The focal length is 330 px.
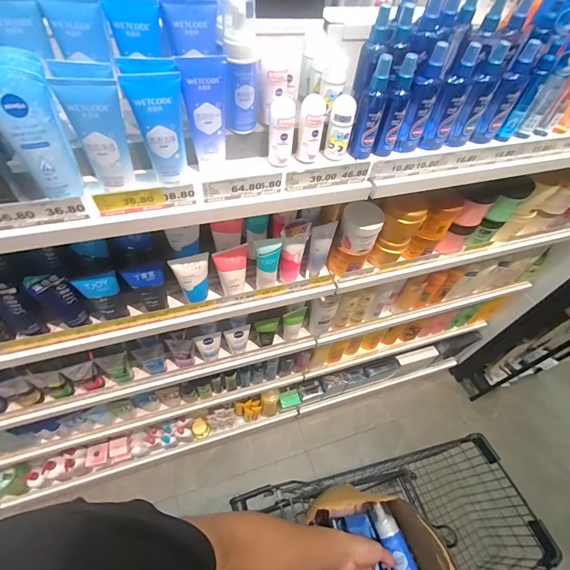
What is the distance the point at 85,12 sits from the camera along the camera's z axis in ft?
1.281

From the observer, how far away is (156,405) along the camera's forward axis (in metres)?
1.248

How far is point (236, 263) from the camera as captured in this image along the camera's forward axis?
69.6 centimetres

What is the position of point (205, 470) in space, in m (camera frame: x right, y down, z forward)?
(-0.416, 0.975, 1.721)

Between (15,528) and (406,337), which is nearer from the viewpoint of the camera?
(15,528)

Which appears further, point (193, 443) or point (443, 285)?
point (193, 443)

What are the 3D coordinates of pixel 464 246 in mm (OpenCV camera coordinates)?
(512, -111, 934)

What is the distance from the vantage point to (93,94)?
1.209ft

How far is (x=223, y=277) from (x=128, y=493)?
59.57 inches

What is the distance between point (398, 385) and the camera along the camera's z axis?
1941mm

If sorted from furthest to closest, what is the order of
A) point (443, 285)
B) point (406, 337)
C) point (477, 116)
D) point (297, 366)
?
point (406, 337)
point (297, 366)
point (443, 285)
point (477, 116)

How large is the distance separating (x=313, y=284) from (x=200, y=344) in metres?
0.382

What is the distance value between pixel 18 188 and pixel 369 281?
76.6cm

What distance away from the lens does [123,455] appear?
1.476 meters

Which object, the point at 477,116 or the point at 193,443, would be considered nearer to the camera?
the point at 477,116

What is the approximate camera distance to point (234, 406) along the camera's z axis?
157.9cm

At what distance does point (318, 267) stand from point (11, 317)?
63.7 centimetres

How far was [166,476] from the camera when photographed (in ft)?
5.537

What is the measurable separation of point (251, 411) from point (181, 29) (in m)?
1.488

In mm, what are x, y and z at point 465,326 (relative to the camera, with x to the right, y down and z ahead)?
(916, 212, 1659)

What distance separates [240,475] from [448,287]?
138.8 centimetres

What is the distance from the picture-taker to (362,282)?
0.886 m

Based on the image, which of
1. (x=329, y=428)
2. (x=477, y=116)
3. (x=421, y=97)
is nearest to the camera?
(x=421, y=97)
